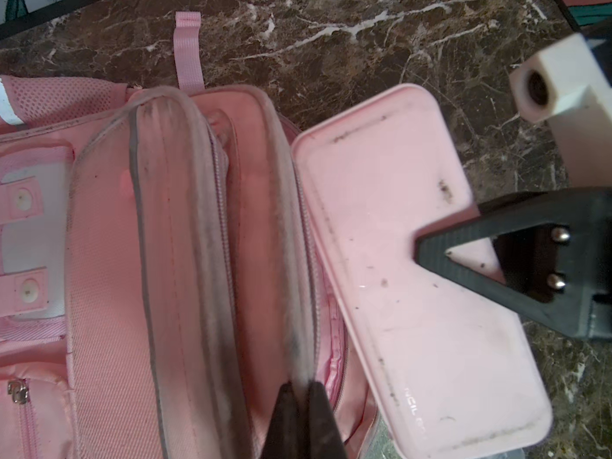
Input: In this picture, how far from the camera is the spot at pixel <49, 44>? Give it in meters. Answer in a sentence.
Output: The spot at pixel <49, 44> sits 0.29 meters from the camera.
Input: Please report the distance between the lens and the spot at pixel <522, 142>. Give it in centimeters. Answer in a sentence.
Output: In camera coordinates, the spot at pixel <522, 142> has a depth of 37 centimeters.
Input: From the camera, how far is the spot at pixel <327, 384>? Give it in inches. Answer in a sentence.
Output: Seen from the camera, the spot at pixel <327, 384> lies at a depth of 10 inches.
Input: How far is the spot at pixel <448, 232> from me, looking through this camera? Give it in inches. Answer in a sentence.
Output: Along the camera's viewing axis, the spot at pixel <448, 232> is 6 inches out.
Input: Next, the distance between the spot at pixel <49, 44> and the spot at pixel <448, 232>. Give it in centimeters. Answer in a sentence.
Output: The spot at pixel <448, 232> lies at a distance from the spot at pixel <49, 44> of about 40 centimeters.
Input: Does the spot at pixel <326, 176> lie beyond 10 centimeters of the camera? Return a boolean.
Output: true
